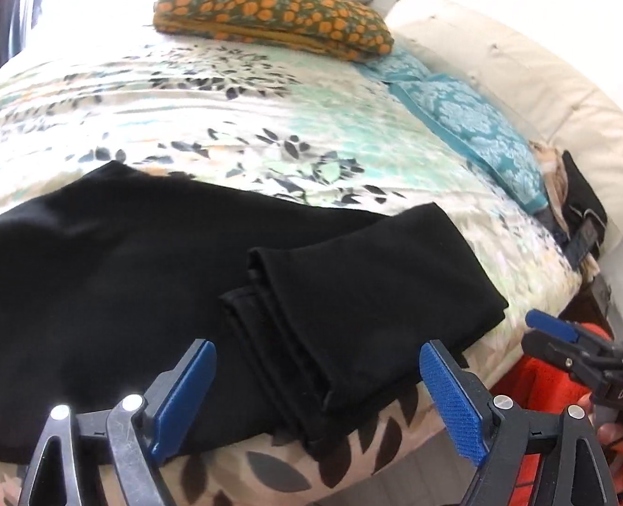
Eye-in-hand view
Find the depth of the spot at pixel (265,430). 6.2 inches
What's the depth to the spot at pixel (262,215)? 10.4 inches
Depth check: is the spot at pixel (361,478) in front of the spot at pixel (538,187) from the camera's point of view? yes
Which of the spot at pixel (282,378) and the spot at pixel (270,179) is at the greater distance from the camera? the spot at pixel (270,179)
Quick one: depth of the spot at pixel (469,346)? 10.5 inches
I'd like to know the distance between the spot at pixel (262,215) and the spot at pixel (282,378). 5.9 inches
